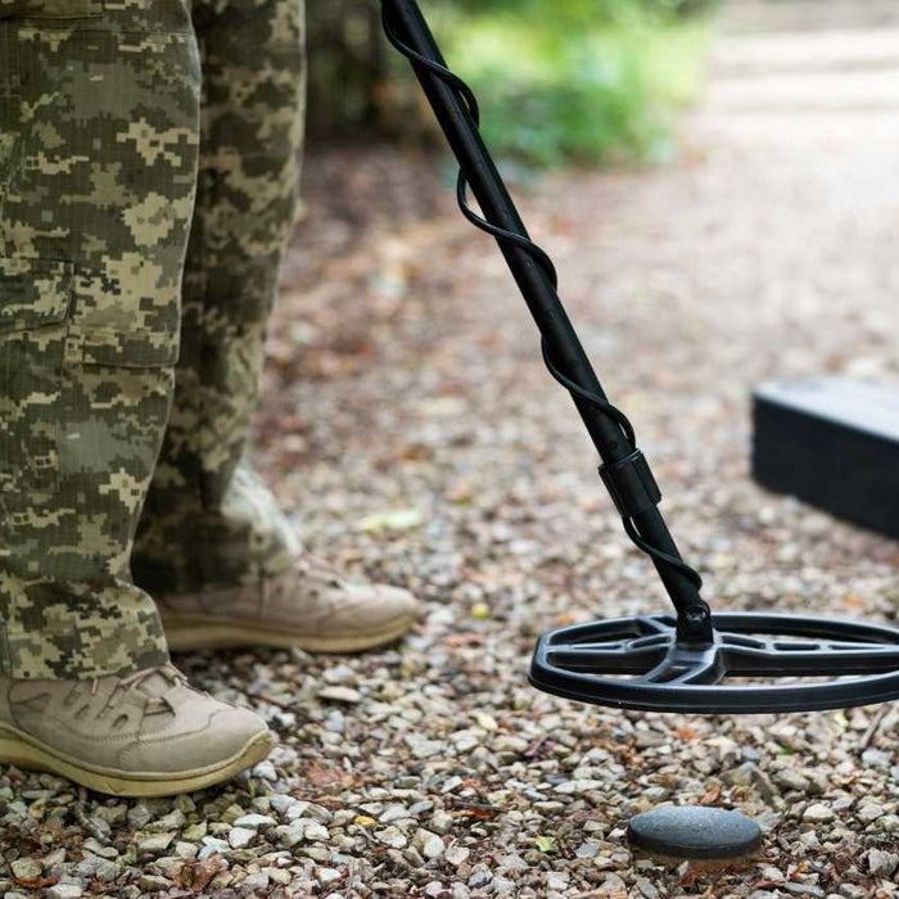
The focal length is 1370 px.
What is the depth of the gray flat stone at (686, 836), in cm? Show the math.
Opposite edges: (627, 832), (761, 832)
Real size ≈ 15.4 cm
Apparent size = 761 - 627 = 134 px
Distance = focal length × real size / apparent size = 1370 × 15.4 / 134 = 157.4 cm
